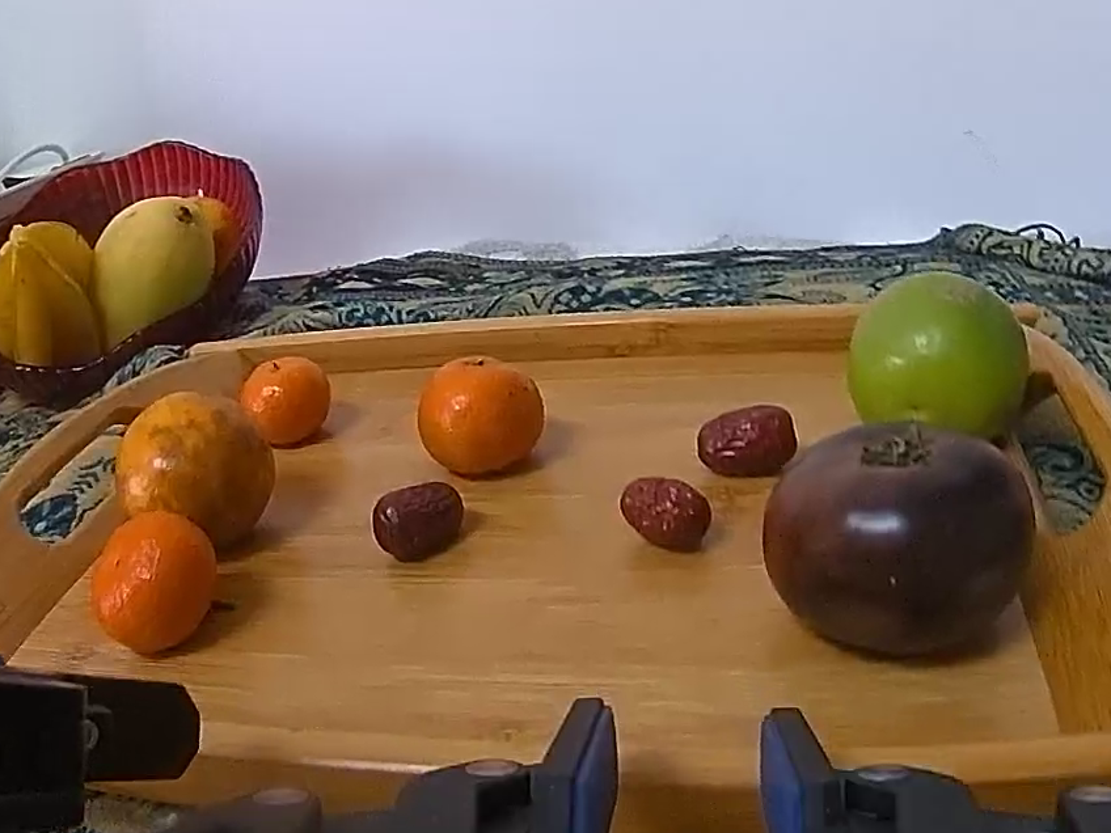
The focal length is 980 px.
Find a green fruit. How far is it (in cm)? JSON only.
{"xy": [937, 347], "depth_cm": 28.0}
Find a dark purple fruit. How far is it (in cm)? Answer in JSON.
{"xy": [900, 531], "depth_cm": 20.9}
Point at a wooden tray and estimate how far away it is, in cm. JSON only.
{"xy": [347, 672], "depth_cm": 23.8}
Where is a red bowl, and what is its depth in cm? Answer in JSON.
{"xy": [93, 194], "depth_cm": 57.8}
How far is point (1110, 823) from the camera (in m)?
0.082
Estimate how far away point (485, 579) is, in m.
0.270
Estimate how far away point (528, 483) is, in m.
0.314
